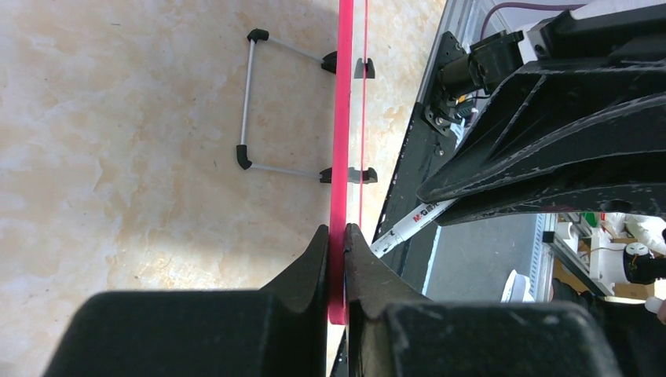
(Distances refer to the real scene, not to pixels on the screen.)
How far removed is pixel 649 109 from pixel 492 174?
5.6 cm

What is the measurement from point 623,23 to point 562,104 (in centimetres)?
3.4

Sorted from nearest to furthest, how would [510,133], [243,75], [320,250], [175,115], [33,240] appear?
[320,250]
[510,133]
[33,240]
[175,115]
[243,75]

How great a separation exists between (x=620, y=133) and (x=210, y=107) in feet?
1.06

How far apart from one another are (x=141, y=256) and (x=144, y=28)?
20.5cm

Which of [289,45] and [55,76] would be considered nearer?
[55,76]

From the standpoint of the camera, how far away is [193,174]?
32.1 centimetres

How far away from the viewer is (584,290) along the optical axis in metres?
1.02

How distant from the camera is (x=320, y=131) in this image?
0.42 metres

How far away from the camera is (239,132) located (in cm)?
35.5

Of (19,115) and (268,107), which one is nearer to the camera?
(19,115)

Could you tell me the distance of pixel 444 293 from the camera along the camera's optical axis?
54.4 cm

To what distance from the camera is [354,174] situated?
0.45m

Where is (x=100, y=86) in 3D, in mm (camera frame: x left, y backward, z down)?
(199, -280, -85)

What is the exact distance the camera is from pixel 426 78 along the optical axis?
574 mm

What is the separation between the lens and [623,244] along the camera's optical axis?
3.060 feet

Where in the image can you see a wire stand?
[245,102]

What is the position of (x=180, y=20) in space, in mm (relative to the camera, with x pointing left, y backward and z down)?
(154, -327, -163)
